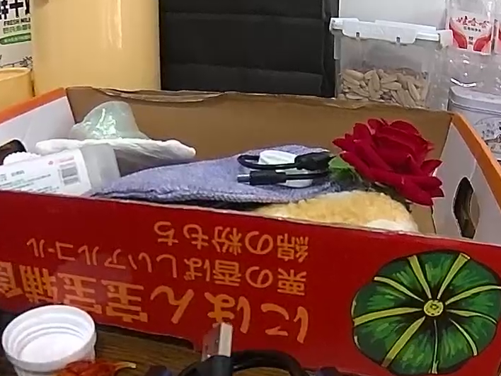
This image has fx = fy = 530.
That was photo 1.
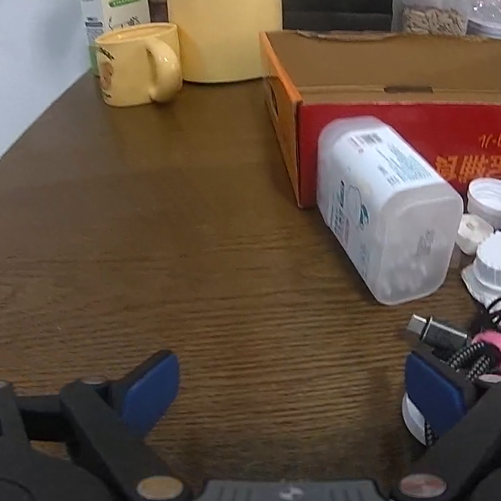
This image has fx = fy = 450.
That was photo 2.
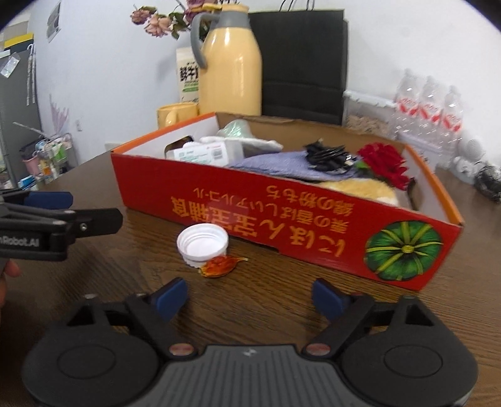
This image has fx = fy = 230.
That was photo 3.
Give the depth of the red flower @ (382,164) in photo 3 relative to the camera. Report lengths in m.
0.178

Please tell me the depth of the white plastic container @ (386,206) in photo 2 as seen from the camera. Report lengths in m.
0.185

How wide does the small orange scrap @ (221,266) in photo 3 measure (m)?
0.015

